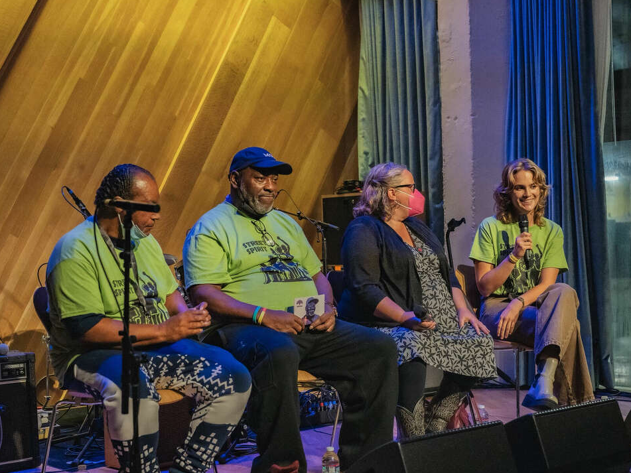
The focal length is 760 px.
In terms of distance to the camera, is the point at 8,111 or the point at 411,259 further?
the point at 8,111

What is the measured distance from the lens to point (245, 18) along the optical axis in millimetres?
5091

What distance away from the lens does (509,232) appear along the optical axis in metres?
3.81

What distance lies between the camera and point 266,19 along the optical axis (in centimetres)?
524

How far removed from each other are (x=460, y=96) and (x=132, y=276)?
314cm

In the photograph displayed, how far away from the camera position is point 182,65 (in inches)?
191

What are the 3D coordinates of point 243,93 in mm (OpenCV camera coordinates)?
(-490, -971, 5183)

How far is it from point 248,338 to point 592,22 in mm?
3331

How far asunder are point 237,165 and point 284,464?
1.20 m

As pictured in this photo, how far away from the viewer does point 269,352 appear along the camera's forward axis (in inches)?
106

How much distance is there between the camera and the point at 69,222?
451 centimetres

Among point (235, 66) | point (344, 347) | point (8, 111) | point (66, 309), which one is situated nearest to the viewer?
point (66, 309)

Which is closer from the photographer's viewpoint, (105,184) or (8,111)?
(105,184)

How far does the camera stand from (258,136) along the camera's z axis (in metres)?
5.35

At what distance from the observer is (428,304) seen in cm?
329

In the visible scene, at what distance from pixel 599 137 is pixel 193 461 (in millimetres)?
3466

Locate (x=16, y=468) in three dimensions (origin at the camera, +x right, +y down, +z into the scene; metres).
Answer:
(-1.30, 1.01, 3.34)

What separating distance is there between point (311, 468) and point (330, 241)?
2467 millimetres

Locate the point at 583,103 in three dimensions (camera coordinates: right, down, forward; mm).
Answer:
(1710, -847, 4814)

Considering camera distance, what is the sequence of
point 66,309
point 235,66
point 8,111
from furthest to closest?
1. point 235,66
2. point 8,111
3. point 66,309

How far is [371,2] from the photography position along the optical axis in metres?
5.84

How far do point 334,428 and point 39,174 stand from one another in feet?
7.69

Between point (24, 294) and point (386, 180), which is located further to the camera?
point (24, 294)
